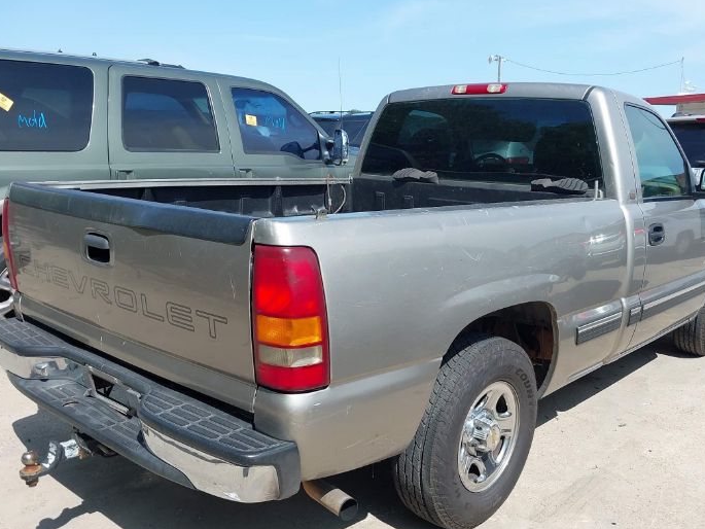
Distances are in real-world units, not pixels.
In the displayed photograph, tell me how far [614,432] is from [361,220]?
244 cm

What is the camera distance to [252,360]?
2.19 m

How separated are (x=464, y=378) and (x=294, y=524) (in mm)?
1036

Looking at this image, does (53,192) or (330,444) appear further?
(53,192)

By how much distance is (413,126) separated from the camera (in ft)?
14.4

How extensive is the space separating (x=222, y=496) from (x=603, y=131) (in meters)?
2.63

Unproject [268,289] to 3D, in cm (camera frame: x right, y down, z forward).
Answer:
(-26, 8, 210)

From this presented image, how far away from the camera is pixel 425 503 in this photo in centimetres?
266

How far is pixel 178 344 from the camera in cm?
244

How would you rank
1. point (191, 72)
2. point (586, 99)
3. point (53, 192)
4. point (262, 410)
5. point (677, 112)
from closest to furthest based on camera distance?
1. point (262, 410)
2. point (53, 192)
3. point (586, 99)
4. point (191, 72)
5. point (677, 112)

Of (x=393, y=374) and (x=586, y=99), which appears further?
(x=586, y=99)

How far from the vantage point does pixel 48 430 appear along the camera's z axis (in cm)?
383

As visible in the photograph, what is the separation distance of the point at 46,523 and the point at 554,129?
3.14m

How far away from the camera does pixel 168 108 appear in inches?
222

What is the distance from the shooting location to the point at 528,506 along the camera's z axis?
10.2 ft

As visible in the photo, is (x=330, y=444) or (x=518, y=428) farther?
(x=518, y=428)

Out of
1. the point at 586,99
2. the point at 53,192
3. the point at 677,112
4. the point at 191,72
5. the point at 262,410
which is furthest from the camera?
the point at 677,112

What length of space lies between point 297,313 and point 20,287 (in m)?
1.87

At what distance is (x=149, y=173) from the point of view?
5.41m

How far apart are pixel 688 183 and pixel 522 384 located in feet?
7.31

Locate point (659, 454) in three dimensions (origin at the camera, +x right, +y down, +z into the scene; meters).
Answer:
(1.65, 1.02, 3.62)

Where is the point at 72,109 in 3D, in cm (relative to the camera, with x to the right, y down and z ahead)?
(-201, -111, 508)

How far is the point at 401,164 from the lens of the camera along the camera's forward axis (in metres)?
4.41
